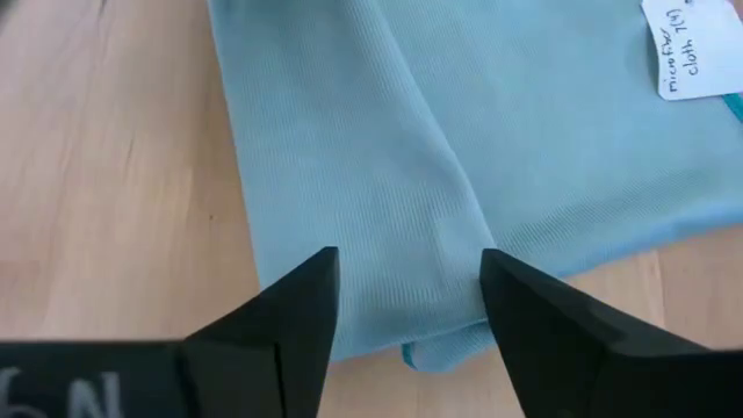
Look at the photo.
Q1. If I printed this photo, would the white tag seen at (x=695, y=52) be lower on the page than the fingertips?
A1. No.

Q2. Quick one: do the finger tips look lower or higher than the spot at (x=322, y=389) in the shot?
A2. In the shot, the finger tips appear higher than the spot at (x=322, y=389).

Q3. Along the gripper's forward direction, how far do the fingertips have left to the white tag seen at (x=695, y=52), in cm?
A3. Around 8.2 cm forward.

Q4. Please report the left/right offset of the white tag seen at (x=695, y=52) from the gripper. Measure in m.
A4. Should be 0.131 m to the right.

